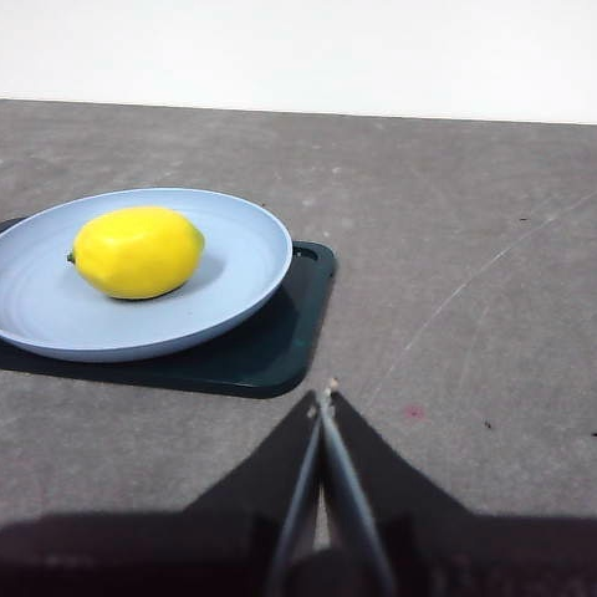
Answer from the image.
Query: Compared with the spot now at the image centre, does the plate near (23, 291) slip out of the picture earlier or later when the camera turns right?
a: earlier b: later
Result: a: earlier
Query: Which side of the lemon near (139, 251) would you tap to send it away from the middle of the picture, right or left?
a: right b: left
Result: a: right
